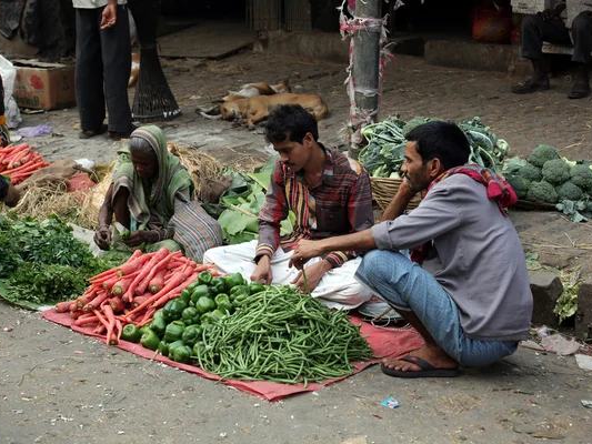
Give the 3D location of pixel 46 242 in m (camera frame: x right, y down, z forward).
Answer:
(-1.58, 0.13, 5.50)

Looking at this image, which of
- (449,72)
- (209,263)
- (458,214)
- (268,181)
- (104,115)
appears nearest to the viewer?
(458,214)

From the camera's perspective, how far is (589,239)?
17.7 feet

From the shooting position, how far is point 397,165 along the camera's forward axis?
586 cm

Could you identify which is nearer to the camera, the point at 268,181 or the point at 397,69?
the point at 268,181

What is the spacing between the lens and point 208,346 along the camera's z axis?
161 inches

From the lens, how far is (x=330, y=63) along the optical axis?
463 inches

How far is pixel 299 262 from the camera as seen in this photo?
4.05m

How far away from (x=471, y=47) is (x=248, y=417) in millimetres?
7834

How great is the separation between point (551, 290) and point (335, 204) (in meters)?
1.25

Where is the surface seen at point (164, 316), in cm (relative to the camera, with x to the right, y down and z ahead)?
(-67, 48, 444)

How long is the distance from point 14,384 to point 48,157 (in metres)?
4.52

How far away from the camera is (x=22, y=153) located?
743 centimetres

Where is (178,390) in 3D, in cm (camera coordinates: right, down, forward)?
(-53, 76, 392)

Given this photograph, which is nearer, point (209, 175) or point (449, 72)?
point (209, 175)

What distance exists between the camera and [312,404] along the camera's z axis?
3758 mm

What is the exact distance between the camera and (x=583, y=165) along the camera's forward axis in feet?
19.4

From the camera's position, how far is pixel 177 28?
45.4 feet

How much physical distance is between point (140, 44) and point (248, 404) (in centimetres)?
618

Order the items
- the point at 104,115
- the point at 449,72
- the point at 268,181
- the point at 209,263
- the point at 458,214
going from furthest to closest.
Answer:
the point at 449,72, the point at 104,115, the point at 268,181, the point at 209,263, the point at 458,214

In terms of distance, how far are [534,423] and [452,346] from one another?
0.50m

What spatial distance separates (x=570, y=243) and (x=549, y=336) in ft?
3.14

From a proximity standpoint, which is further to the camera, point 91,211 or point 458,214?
point 91,211
